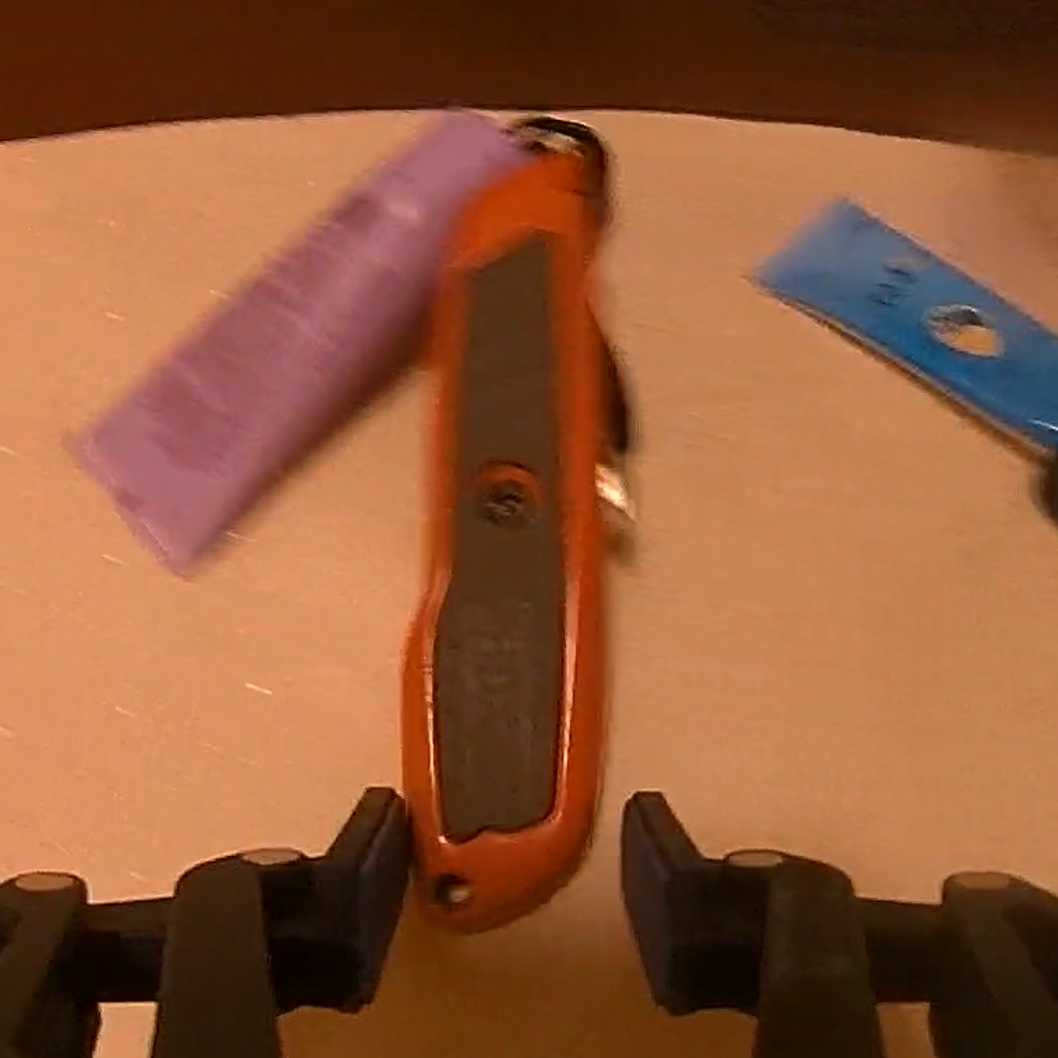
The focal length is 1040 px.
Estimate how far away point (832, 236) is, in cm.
25.3
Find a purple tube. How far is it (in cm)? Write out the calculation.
Location: (268, 375)
Opposite edges: (123, 513), (515, 144)
Apparent span = √((515 − 123)² + (513 − 144)²) = 538 px
Actual span ≈ 11.2 cm
Distance = focal length × actual span ÷ apparent span = 1040 × 11.2 ÷ 538 = 21.7 cm
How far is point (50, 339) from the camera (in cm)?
22.6
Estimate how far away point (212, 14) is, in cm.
23.1
